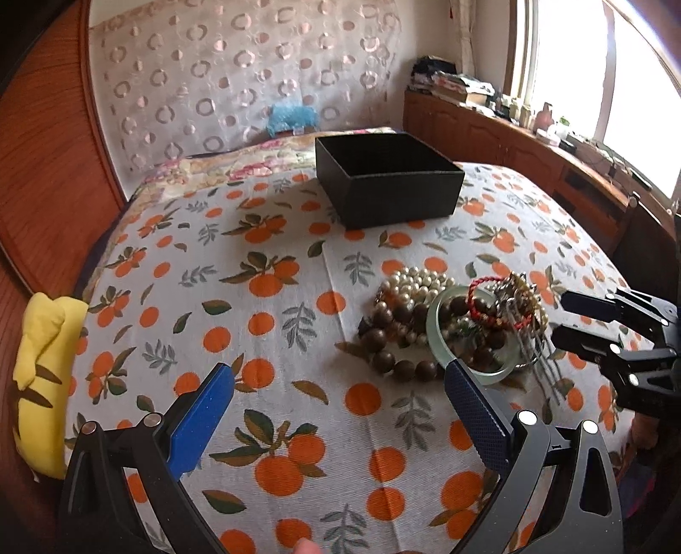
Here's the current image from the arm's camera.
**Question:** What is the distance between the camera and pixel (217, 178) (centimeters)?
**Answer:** 98.9 cm

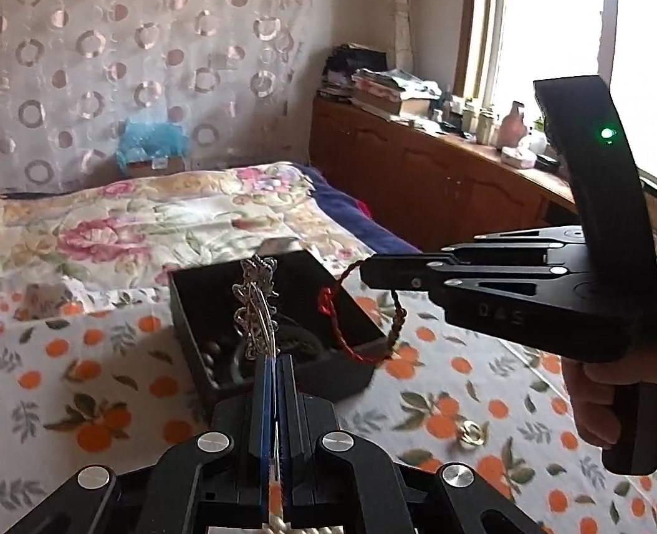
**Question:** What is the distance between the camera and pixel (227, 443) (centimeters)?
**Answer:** 7.5 cm

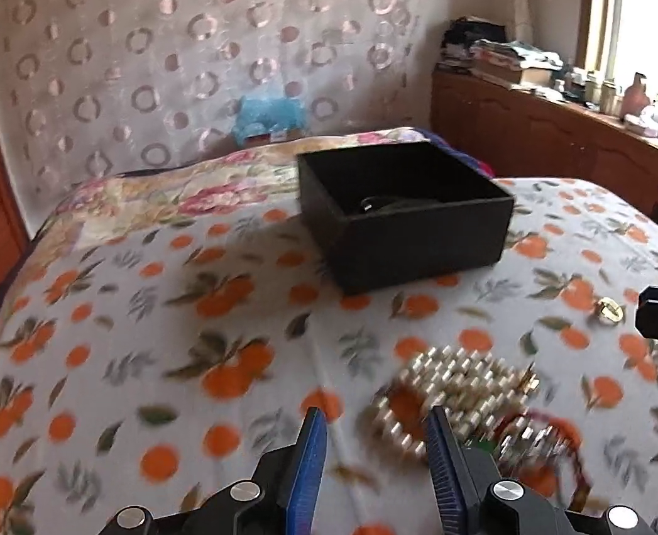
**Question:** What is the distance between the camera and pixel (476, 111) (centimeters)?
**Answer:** 182.3 cm

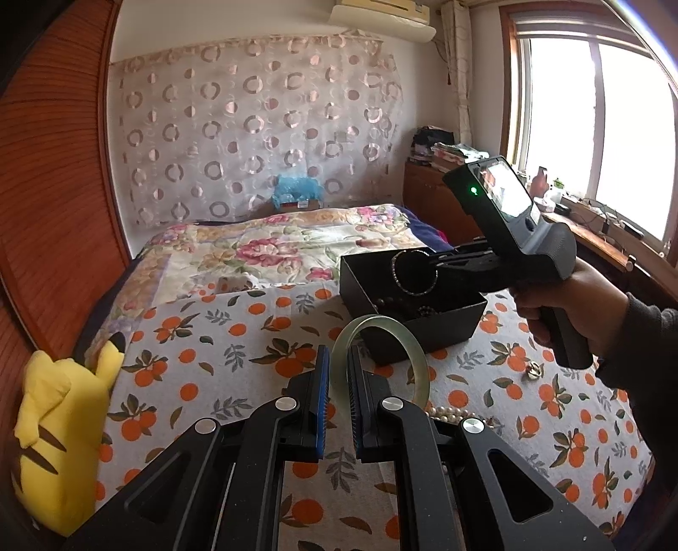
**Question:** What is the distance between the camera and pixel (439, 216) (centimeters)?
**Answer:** 186.7 cm

